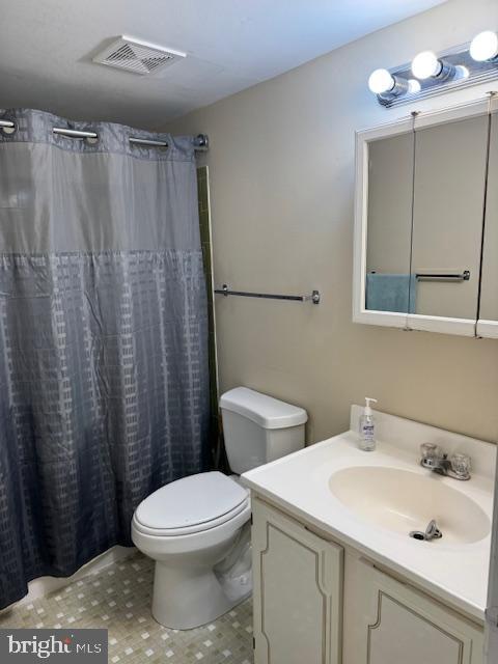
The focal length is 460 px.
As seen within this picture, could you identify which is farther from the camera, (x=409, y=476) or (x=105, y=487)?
(x=105, y=487)

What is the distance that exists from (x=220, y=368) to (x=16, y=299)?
105 centimetres

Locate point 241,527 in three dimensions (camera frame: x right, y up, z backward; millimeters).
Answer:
(-32, -793, -1860)

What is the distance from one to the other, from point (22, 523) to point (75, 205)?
1.39 m

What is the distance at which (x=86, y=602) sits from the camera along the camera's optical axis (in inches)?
79.8

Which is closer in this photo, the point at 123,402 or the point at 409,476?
the point at 409,476

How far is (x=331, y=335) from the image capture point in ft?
6.00

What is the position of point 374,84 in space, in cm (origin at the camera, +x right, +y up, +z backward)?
(39, 77, -144)

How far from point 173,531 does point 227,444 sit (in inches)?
21.5

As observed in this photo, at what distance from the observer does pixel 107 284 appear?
2066 mm

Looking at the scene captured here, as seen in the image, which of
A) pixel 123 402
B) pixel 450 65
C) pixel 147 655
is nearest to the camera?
pixel 450 65

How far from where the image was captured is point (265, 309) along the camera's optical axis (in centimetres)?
212

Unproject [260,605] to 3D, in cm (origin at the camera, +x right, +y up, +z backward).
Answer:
(4, -89, -149)

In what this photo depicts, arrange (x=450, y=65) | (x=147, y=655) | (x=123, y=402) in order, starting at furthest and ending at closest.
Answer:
(x=123, y=402), (x=147, y=655), (x=450, y=65)

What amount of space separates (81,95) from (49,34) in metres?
0.58

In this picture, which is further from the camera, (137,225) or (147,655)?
(137,225)

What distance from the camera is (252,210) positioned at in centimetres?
210

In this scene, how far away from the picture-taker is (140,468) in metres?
2.21

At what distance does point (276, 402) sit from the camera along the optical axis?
6.75 ft

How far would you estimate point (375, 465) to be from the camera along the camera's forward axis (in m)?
1.50

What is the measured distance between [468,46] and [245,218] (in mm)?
1100

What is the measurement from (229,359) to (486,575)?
1577mm

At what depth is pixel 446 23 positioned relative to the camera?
4.44 ft
